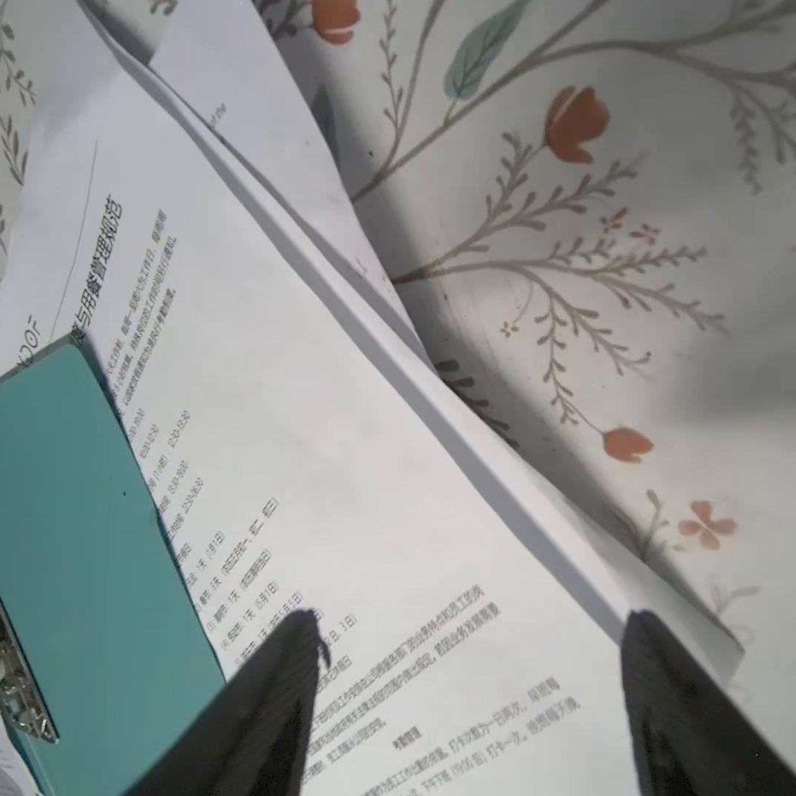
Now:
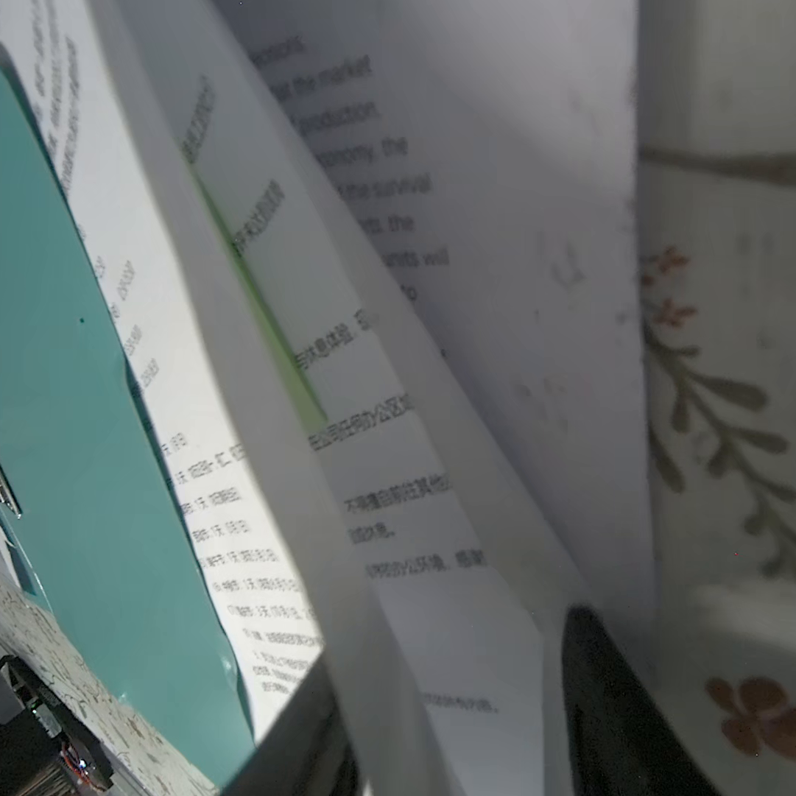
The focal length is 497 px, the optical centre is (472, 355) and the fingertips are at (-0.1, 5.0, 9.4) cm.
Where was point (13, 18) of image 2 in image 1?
[112, 296]
